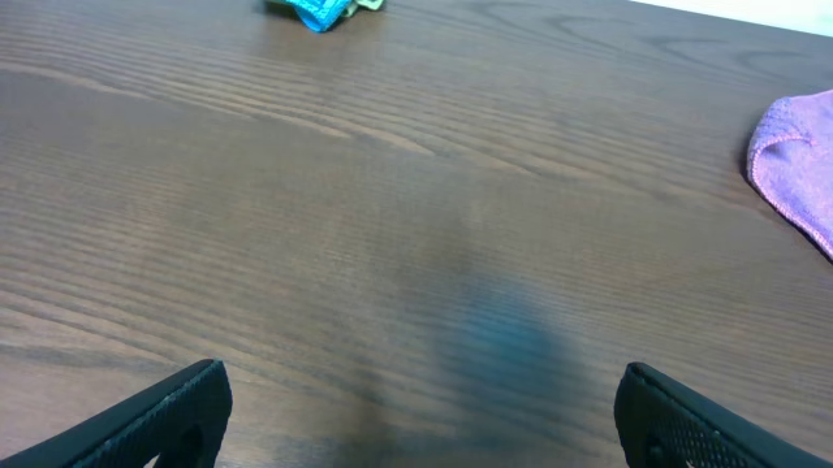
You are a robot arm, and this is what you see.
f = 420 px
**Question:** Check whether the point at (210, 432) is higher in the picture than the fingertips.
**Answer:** no

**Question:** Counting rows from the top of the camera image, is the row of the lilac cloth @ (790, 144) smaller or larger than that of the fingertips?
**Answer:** smaller

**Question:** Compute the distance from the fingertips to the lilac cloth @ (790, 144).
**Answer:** 42.6 cm

